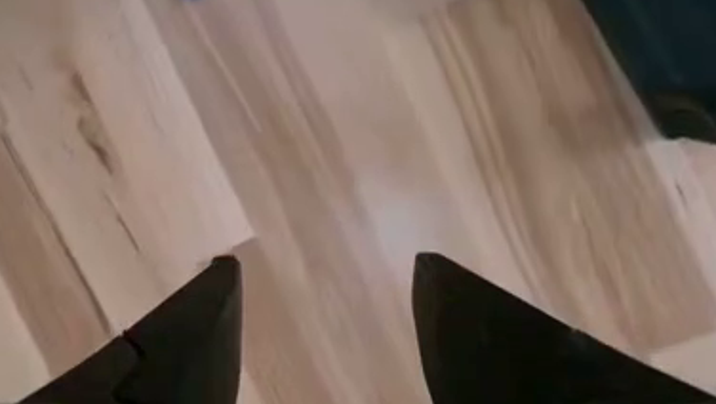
Which one is deeper in the image, the spot at 478,4 or the spot at 0,372?

The spot at 0,372.

Which of the two, the spot at 219,342 or the spot at 153,58, is further from the camera?

The spot at 153,58.

Taking depth into account, what's the distance between the spot at 219,342 and the spot at 517,223? Answer in cm.

21.1 cm.

How far does the camera sit from the spot at 61,44? Answer in cm.

27.3 cm.

